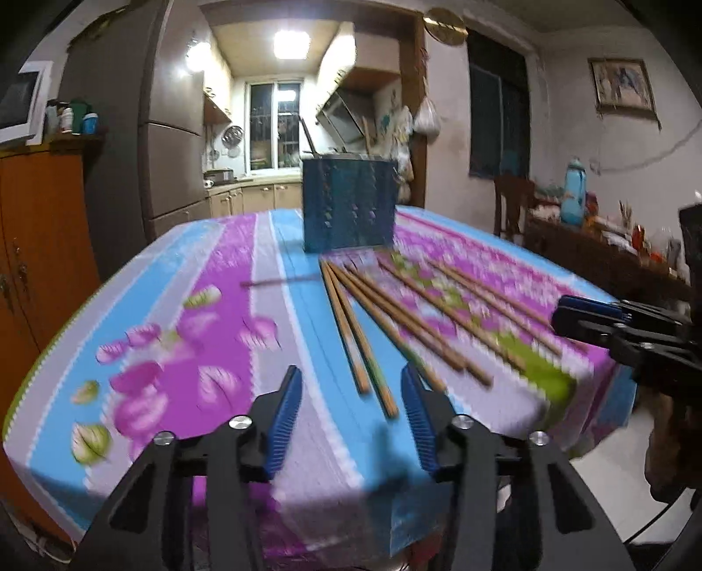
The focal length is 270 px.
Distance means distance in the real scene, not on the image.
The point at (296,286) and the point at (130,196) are 84.8 cm apart.
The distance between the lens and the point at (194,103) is 86.0 cm.
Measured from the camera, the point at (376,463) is 11.4 cm away.
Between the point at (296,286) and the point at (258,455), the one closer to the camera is the point at (258,455).
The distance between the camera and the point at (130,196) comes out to 65.0 cm.
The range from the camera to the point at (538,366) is 17.0 cm.
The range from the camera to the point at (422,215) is 72.6 cm.
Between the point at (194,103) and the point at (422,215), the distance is 116.4 cm.
